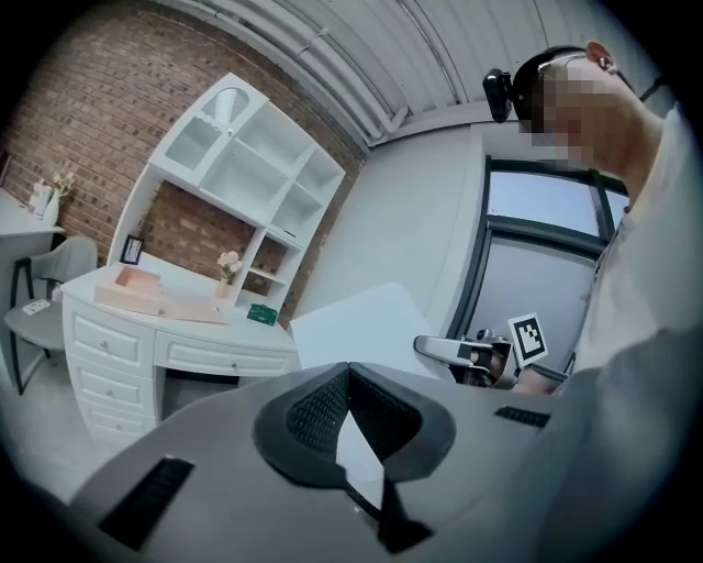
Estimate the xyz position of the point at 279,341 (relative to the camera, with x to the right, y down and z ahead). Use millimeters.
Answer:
(-334, 298, 763)

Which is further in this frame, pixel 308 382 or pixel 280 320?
pixel 280 320

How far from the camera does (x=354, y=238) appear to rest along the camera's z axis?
1291 mm

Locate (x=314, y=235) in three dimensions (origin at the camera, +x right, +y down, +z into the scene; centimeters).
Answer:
(-28.7, -40.2, 142.2)

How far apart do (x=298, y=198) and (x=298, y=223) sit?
19.3cm

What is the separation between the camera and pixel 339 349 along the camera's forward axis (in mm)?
225

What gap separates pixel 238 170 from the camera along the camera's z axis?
0.832m

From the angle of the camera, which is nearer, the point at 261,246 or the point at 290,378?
the point at 290,378

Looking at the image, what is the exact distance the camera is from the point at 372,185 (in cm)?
137.7

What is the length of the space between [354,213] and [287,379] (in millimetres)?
1468

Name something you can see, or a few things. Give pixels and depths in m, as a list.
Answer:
- paper [364,326]: 0.238 m

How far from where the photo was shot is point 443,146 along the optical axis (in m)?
1.023

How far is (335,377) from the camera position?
93 mm

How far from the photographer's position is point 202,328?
0.505m

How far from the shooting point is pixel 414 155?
118.4cm

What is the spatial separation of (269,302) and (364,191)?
1252 mm

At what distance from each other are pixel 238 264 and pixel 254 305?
0.252m

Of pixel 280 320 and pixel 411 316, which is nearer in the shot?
pixel 411 316
